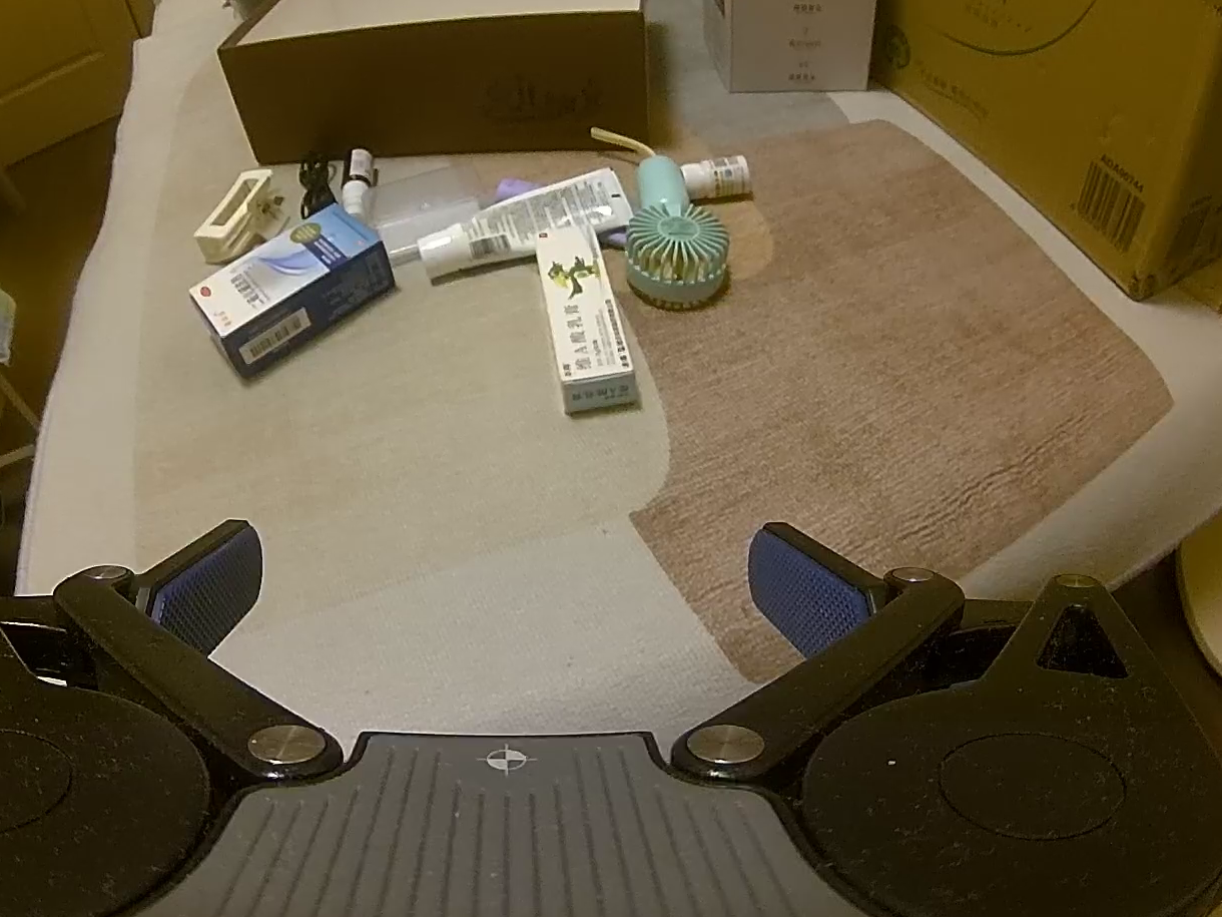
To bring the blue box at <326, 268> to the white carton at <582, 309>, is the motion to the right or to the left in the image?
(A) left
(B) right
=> (B)
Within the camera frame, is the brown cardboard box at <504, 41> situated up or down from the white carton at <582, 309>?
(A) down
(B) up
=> (B)
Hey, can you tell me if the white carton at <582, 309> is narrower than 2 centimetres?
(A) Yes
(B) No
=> (B)
